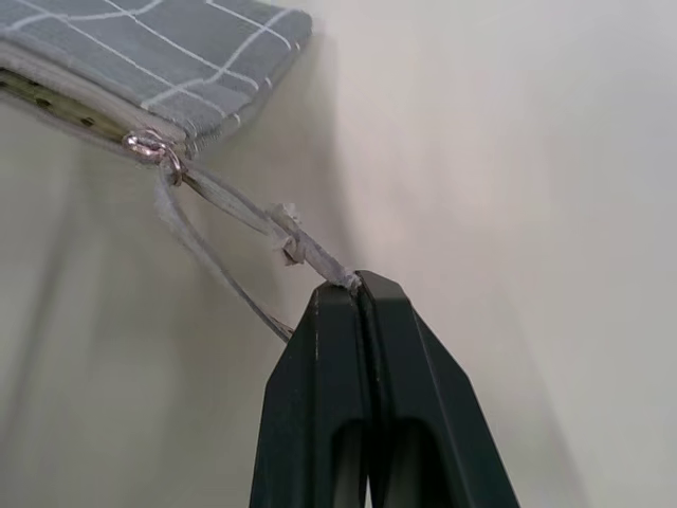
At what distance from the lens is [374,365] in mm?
64

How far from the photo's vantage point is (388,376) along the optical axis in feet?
0.20

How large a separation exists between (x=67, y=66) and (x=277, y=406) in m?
0.09

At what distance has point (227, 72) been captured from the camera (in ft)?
0.45

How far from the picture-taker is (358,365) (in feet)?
0.21

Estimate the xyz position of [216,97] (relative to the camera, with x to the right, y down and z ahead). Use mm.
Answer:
(-34, -45, 120)

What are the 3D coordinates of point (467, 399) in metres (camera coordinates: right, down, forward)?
(0.020, 0.022, 0.062)

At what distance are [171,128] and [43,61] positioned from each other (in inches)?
1.20

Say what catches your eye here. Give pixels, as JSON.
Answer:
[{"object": "thin pull cord", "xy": [238, 212]}, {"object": "small zip ring", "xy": [146, 144]}]

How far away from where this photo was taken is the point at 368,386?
0.06 m

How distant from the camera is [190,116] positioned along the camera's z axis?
0.335 ft

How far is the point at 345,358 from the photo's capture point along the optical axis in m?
0.06

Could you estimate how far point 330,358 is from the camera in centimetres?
6.4

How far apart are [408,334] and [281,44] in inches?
5.33
